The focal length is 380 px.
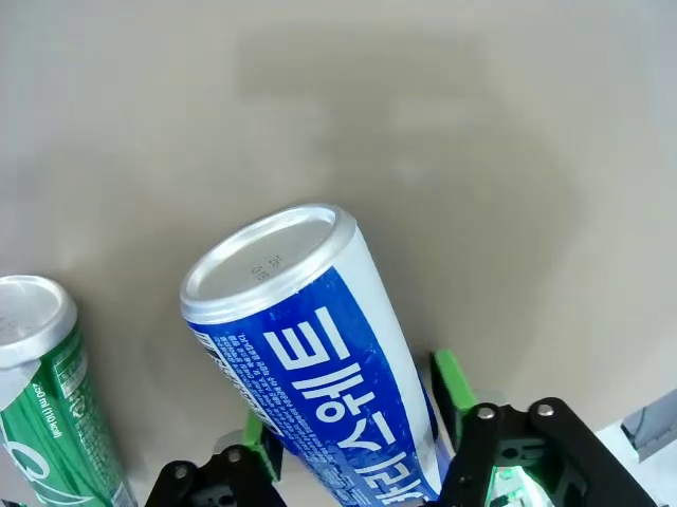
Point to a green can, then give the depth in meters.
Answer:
[53,412], 0.098 meters

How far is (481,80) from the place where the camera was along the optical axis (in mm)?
109

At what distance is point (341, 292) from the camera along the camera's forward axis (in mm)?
81

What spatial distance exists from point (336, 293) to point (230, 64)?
0.243ft

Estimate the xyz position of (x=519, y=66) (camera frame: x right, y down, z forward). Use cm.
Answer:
(6.0, -6.5, 10.7)

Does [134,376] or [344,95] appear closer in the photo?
[344,95]

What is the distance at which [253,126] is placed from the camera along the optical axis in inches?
4.27

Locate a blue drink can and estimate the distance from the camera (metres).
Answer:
(328, 369), 0.086 metres

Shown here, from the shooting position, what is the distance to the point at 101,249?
11.9cm

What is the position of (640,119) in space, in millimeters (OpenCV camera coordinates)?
(126, -59, 118)

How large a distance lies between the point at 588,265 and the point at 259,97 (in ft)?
0.487

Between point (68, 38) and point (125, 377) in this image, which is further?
point (125, 377)

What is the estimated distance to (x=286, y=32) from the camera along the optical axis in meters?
0.097

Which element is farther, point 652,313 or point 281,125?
point 652,313

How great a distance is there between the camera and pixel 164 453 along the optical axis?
0.545ft

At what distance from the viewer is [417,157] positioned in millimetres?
118

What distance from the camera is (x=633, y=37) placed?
102 mm

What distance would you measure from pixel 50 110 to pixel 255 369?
0.354ft
